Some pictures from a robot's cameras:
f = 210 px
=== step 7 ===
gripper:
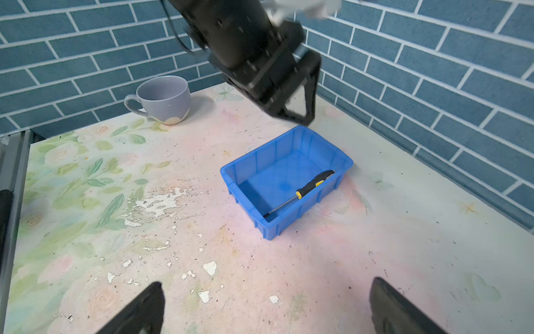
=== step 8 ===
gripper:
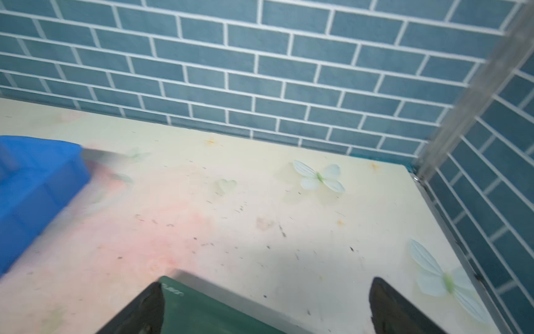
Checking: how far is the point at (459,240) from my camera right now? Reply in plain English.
I'd estimate 428 millimetres.
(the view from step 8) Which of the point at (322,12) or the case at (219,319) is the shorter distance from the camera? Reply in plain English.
The case at (219,319) is closer.
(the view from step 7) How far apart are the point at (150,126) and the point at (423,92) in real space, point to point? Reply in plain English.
Around 632 millimetres, point to point.
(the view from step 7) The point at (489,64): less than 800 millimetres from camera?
Yes.
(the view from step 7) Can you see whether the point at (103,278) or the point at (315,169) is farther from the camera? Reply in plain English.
It's the point at (315,169).
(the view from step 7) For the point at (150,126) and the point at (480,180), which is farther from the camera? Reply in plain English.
The point at (150,126) is the more distant one.
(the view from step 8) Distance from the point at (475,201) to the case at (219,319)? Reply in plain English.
Best guess: 492 millimetres.
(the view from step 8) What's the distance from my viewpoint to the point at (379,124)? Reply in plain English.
Around 485 millimetres.
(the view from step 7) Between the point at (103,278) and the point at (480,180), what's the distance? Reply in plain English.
It's about 667 millimetres.
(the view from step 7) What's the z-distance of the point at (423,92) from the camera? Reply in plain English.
The camera is 432 millimetres from the point at (423,92).
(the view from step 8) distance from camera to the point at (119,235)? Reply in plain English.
I'd say 287 millimetres.
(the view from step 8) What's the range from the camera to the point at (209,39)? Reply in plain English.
Estimated at 403 millimetres.
